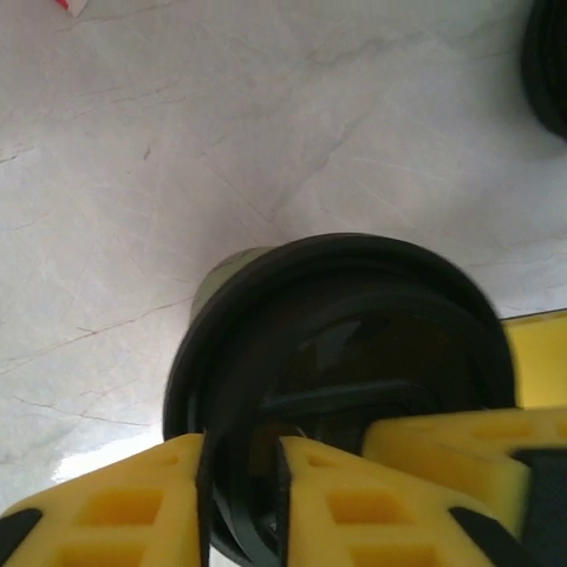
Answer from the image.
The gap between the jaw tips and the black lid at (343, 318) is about 3.5cm.
